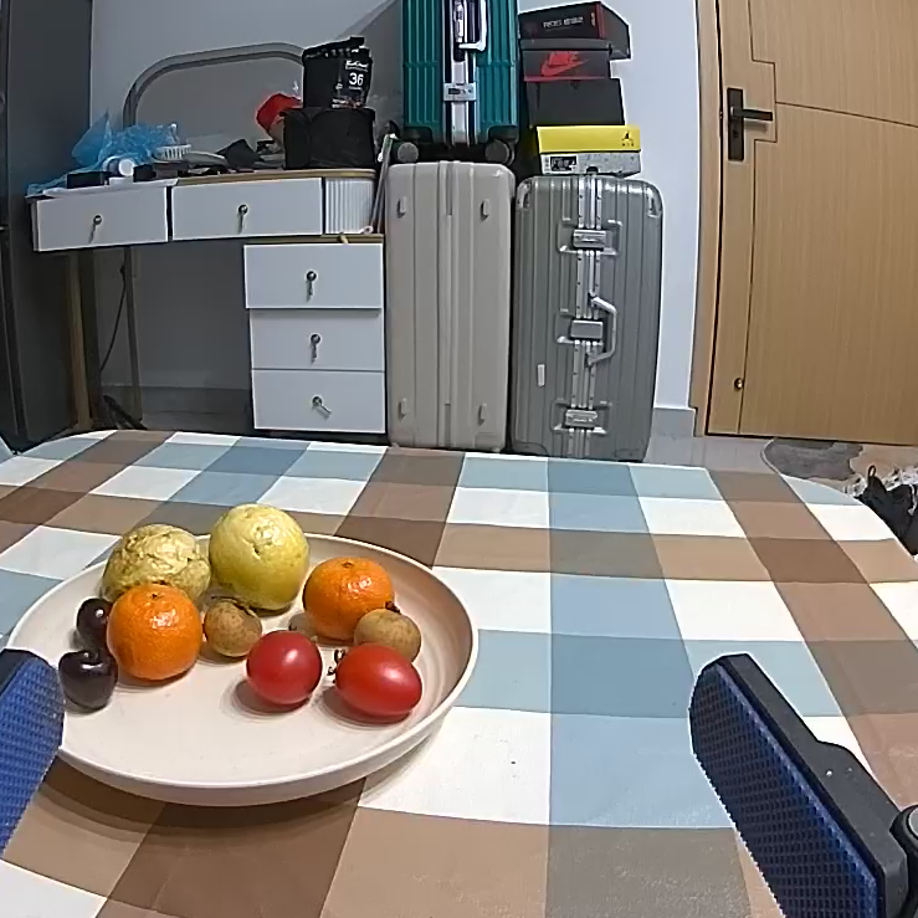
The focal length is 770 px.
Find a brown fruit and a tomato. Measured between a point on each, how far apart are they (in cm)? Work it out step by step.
Brown fruit: at (386, 626), depth ≈ 32.8 cm
Tomato: at (282, 671), depth ≈ 30.0 cm
Difference in the image plane ≈ 4.4 cm
Depth difference = 32.8 − 30.0 = 2.8 cm
Straight-line distance = √(difference in the image plane² + depth difference²) = √(4.4² + 2.8²) = 5.2 cm
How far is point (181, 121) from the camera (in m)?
2.286
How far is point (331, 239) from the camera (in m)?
1.918
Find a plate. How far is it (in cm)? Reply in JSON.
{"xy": [193, 739], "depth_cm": 28.6}
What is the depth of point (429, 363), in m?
1.980
